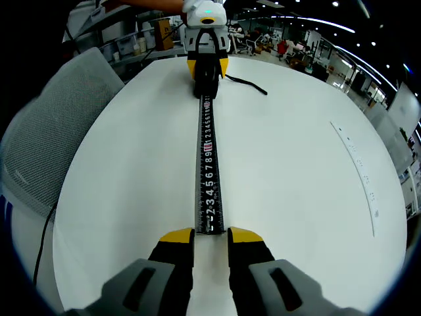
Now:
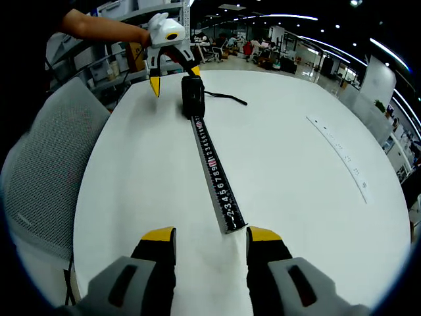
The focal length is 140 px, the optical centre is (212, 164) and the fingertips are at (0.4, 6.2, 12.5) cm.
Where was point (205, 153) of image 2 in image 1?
[203, 135]
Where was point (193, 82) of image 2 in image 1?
[209, 60]
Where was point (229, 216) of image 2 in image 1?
[208, 215]
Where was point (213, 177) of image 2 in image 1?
[204, 164]
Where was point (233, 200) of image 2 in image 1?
[218, 196]
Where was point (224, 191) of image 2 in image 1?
[211, 183]
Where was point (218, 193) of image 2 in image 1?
[204, 183]
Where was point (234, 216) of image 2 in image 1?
[214, 216]
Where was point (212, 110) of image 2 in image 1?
[229, 95]
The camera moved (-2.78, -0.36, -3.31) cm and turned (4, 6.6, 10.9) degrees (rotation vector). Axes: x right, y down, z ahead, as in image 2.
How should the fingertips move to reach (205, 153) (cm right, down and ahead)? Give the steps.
Match in image 1: (203, 135)
Lens distortion: small
Corrected for the turn = (203, 135) rotated by (-4, -6.6, -10.9) degrees = (182, 148)
Parallax in x = 182 - 205 = -23 px
Pixels from centre = 182 - 212 = -30 px
Depth = (focal length * move right - pixels from centre * move ahead) / parallax = (140 * (-2.78) - (-30) * (-3.31)) / (-23) = (-389.2 - 99.3) / (-23) = -488.5 / (-23) = 21.2 cm
Right of the camera = (x - centre x) * depth / focal length = (205 - 212) * 21.2 / 140 = -1.1 cm
Down from the camera = (y - centre y) * depth / focal length = (153 - 164) * 21.2 / 140 = -1.7 cm
From the fingertips = (right, down, depth) - fingertips = (-1.1, -1.7, 21.2) - (0.4, 6.2, 12.5) = (-1.5, -7.9, 8.7) cm
Between the fingers? no
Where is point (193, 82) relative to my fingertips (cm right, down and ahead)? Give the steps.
Match in image 1: (209, 60)
Lens distortion: too large to triangulate
Depth: about 24.9 cm
Right of the camera: about -3.8 cm
Down from the camera: about -16.6 cm
From the fingertips = (right, down, depth) - fingertips = (-3.8, -16.6, 24.9) - (0.4, 6.2, 12.5) = (-4.2, -22.8, 12.4) cm
Between the fingers? no
